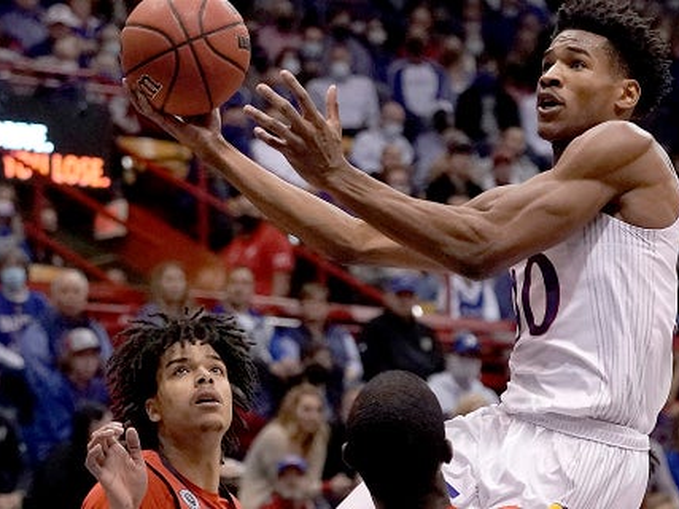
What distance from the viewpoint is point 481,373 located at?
40.7 feet

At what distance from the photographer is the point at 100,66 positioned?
1328 cm

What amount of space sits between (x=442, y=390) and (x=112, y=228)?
323 centimetres

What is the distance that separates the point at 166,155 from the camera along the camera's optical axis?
44.7 ft

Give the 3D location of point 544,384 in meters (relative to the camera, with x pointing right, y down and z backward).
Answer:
(0.49, 0.31, -4.33)

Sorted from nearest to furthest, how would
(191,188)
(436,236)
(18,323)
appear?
(436,236) < (18,323) < (191,188)

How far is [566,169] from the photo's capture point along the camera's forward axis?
4.29 meters

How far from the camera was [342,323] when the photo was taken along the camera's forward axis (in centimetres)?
1205

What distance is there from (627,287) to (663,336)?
159 mm

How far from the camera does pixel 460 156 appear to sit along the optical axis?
13.7m

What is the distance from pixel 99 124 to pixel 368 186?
751cm

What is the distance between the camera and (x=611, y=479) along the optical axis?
4.29m

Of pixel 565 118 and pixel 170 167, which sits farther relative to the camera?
pixel 170 167

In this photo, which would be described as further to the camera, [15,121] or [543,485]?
[15,121]

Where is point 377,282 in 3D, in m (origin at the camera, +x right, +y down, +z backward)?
(0.27, 0.20, -12.95)

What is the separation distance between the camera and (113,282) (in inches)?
468

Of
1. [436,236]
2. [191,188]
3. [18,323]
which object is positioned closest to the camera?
[436,236]

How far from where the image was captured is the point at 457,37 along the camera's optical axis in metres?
17.2

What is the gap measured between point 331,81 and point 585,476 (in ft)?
36.1

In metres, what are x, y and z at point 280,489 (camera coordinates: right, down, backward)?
(-0.30, 1.19, -9.23)

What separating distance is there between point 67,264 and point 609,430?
26.6ft

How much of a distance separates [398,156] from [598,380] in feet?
30.9
